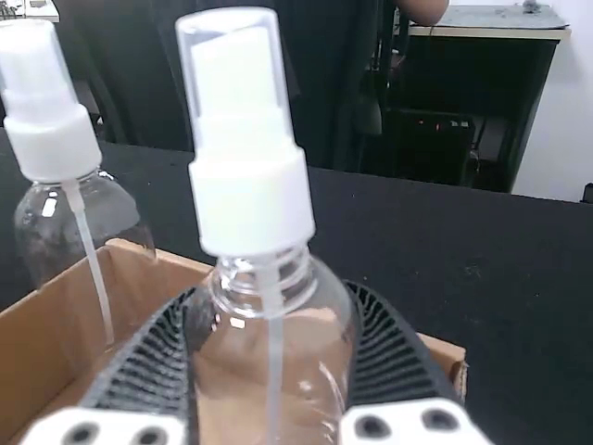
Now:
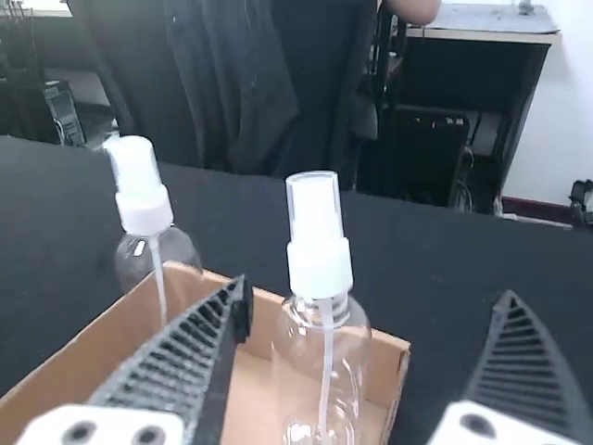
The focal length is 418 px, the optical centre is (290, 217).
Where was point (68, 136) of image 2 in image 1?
hidden
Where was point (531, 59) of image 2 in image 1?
[539, 56]
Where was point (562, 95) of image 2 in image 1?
[572, 94]
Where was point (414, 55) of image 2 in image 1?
[416, 55]
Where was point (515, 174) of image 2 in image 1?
[524, 178]
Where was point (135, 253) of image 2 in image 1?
[42, 214]
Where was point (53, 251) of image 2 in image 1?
out of view
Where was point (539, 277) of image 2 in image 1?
out of view
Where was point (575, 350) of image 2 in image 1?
out of view
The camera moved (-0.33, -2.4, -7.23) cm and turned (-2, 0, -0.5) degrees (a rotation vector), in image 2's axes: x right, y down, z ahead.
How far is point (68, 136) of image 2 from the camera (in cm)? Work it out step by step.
Same point in image 1: hidden, so can't triangulate
Depth ≈ 206.3 cm
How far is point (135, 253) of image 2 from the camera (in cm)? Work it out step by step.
Same point in image 1: (42, 214)
Lens distortion: small
Corrected for the turn = (42, 214) rotated by (2, 0, 0.5) degrees = (42, 197)
Parallax in x = 42 − 135 = -93 px
Pixels from centre = 42 − 290 = -248 px
Depth = (focal length × move right − pixels from centre × move ahead) / parallax = (418 × (-0.33) − (-248) × (-7.23)) / (-93) = (-137.94 − 1793.04) / (-93) = -1930.98 / (-93) = 20.8 cm
